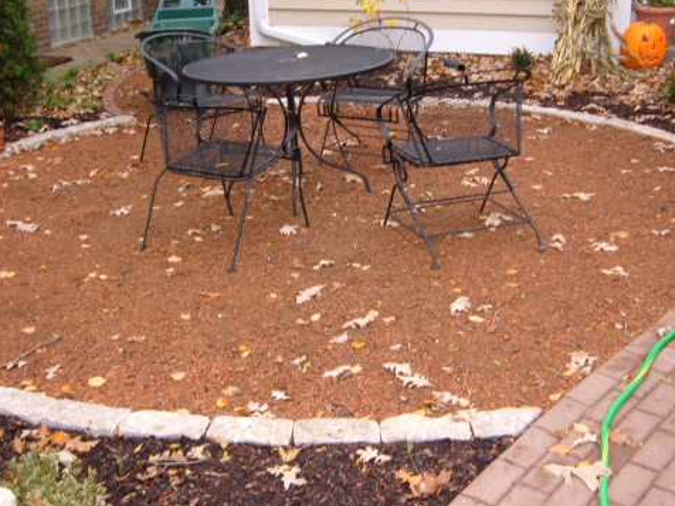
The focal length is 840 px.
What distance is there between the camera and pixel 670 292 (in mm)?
4367

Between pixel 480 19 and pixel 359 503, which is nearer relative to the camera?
pixel 359 503

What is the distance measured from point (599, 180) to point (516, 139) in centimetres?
107

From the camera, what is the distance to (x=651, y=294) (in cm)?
436

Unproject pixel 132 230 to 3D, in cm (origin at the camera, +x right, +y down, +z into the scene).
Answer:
(-132, -15, 536)

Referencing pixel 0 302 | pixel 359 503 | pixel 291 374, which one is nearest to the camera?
pixel 359 503

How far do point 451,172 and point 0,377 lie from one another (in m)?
3.53

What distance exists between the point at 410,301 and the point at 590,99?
171 inches

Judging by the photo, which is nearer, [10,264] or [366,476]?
[366,476]

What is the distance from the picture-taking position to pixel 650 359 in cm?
371

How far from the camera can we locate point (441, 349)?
3.91m

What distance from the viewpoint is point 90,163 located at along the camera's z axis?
6.61 m

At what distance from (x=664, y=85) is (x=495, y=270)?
4.02 m

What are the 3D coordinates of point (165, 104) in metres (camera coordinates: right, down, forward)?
(-1.02, -0.88, 4.91)

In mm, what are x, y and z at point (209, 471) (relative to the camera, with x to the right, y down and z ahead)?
(-487, 827, 3173)

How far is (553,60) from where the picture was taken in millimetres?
8551

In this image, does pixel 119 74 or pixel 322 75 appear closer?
pixel 322 75

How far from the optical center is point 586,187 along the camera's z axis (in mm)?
5821

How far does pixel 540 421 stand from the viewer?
338cm

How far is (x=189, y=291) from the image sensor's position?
14.9ft

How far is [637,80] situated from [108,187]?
526 centimetres

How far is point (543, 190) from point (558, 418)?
8.85ft

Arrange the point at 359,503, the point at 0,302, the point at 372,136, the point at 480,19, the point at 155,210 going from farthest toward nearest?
the point at 480,19, the point at 372,136, the point at 155,210, the point at 0,302, the point at 359,503
